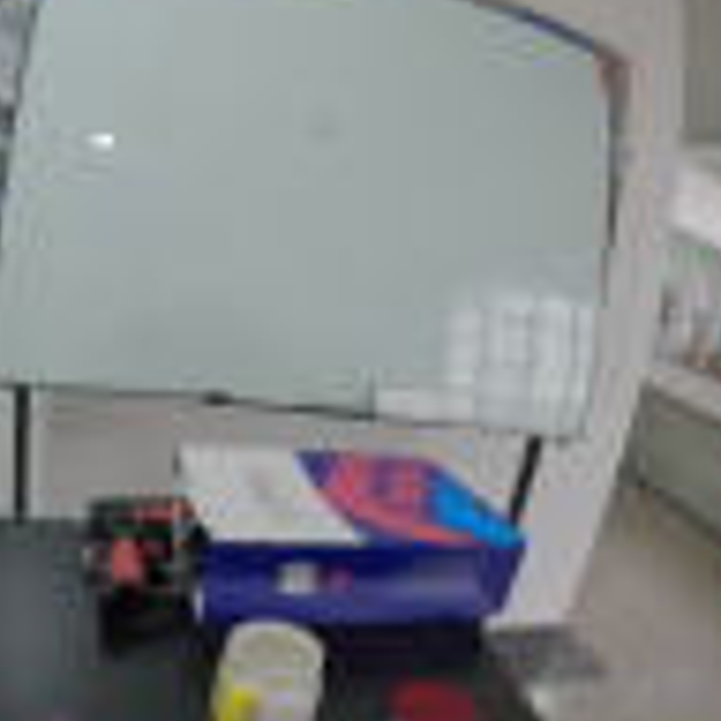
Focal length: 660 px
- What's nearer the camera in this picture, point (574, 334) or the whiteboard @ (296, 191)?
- The whiteboard @ (296, 191)
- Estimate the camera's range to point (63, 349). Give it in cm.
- About 103.2 centimetres
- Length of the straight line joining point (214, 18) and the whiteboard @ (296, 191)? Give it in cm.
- About 36.6 centimetres
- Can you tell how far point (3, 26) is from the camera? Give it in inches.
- About 47.7 inches
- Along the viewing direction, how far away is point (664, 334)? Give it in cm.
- About 472.8 centimetres
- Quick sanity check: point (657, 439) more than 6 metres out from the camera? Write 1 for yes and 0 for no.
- 0
